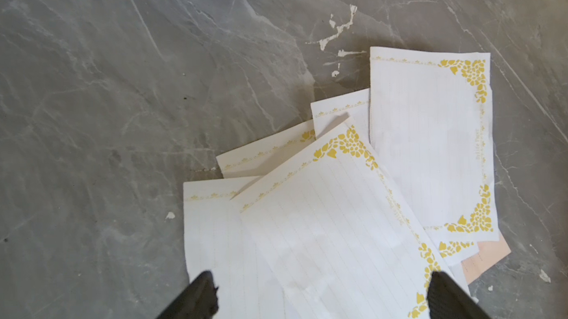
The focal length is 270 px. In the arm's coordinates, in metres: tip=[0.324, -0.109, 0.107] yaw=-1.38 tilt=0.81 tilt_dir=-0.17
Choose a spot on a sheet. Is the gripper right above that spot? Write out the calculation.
Sheet: at (431, 105)
Where the gripper would land: (269, 253)
Gap right in the image ≈ 0.124 m
Gap up in the image ≈ 0.103 m
Image right, in the arm's axes = (cos(yaw), sin(yaw)) = (cos(-1.38), sin(-1.38)) = (0.190, -0.982)
Image up, in the arm's axes = (-sin(yaw), cos(yaw)) = (0.982, 0.190)
Move = gap right * image right + gap up * image up = 0.124 * (0.190, -0.982) + 0.103 * (0.982, 0.190) = (0.125, -0.102) m
Goal = tip + move = (0.324, -0.109) + (0.125, -0.102) = (0.449, -0.211) m
Length of the move = sqrt(0.125^2 + (-0.102)^2) = 0.161 m
Lined up (within 0.02 m)? 0.161 >= 0.02, so no
